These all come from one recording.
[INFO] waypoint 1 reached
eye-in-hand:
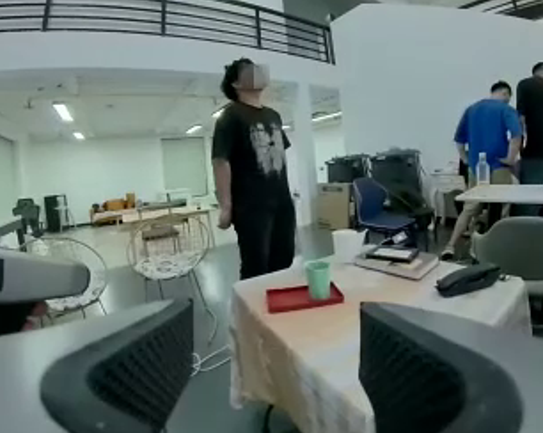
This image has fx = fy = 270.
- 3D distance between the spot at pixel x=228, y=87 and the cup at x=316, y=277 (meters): 1.11
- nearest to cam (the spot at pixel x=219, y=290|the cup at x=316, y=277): cup at x=316, y=277
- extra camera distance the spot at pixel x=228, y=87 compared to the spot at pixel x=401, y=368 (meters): 1.24
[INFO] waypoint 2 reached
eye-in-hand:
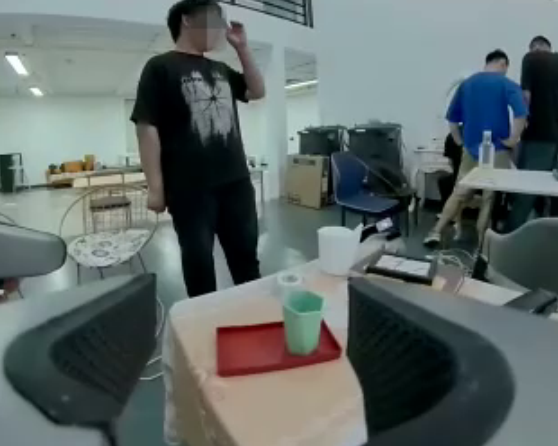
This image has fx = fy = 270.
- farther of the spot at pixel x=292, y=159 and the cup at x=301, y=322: spot at pixel x=292, y=159
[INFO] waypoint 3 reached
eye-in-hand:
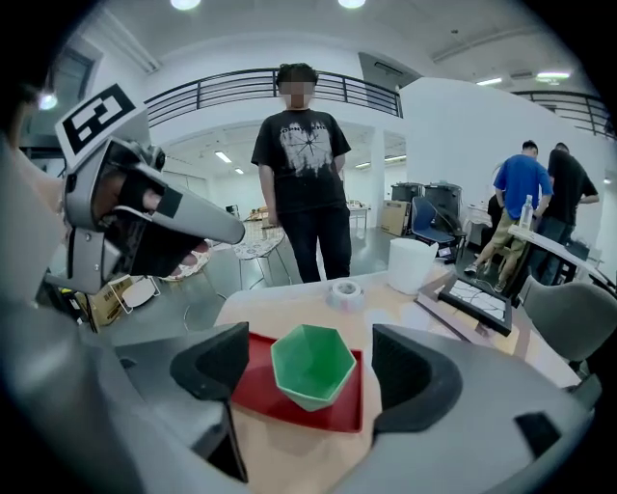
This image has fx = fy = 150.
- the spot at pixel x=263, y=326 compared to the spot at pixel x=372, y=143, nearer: spot at pixel x=263, y=326
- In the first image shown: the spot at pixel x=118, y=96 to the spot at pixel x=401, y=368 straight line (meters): 4.66
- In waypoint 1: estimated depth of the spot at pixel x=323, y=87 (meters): 4.07
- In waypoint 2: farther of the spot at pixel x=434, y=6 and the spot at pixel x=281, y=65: spot at pixel x=281, y=65
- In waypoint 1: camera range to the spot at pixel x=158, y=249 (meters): 2.69
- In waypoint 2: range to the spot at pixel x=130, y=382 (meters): 0.08
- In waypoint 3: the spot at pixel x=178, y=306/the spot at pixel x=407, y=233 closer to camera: spot at pixel x=178, y=306
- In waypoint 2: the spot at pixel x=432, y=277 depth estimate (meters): 0.58
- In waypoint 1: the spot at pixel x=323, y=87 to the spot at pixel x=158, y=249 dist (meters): 3.51
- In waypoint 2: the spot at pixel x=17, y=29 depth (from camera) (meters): 1.71
